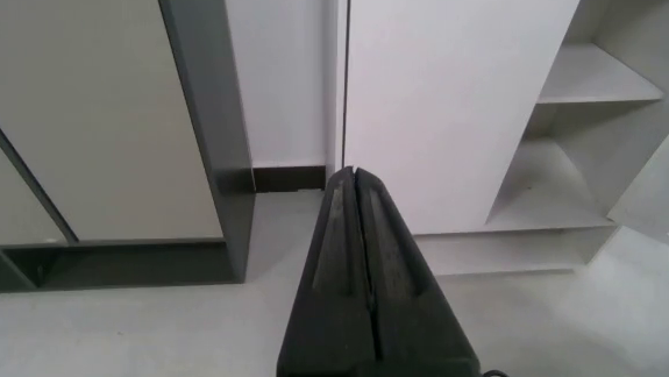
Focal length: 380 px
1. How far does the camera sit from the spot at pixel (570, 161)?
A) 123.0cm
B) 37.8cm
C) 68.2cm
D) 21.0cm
C)
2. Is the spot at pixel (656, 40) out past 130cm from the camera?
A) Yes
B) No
B)
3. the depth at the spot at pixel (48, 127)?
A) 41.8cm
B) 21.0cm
A)
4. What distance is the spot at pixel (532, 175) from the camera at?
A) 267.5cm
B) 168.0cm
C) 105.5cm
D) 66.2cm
D)
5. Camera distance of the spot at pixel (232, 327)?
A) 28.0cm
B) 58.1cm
B)
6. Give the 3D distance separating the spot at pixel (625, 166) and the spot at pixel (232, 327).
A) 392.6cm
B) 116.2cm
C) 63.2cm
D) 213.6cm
C)
